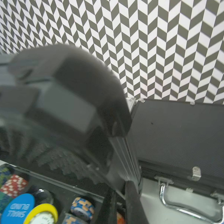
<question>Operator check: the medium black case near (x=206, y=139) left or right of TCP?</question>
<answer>Right</answer>
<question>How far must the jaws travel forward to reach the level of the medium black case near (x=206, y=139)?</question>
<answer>15cm</answer>
